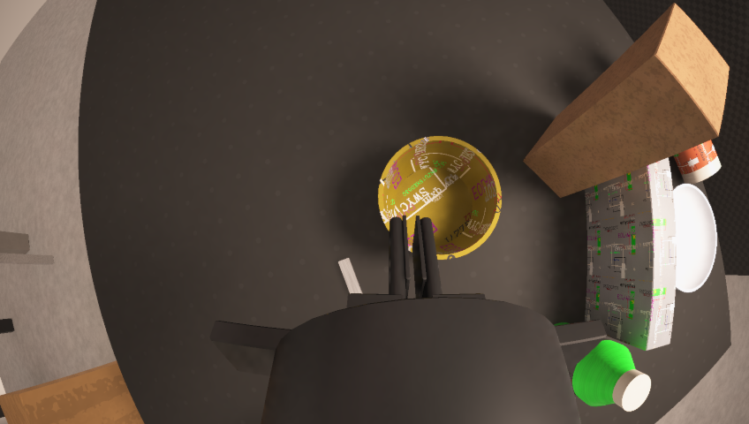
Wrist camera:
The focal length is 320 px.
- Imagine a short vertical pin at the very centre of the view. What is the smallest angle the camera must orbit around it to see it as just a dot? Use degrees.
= 8
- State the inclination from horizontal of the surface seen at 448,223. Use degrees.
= 0
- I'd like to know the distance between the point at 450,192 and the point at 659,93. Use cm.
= 21.1
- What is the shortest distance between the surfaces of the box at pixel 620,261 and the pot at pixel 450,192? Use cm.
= 12.5
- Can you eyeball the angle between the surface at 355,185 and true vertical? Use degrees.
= 90
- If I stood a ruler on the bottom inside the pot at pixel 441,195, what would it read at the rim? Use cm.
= 5.4
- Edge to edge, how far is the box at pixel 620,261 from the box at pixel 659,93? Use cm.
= 1.1
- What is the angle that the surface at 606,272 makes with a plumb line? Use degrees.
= 0
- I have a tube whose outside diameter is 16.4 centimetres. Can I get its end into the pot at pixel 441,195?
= no
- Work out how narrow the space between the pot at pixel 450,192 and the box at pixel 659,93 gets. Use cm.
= 5.9
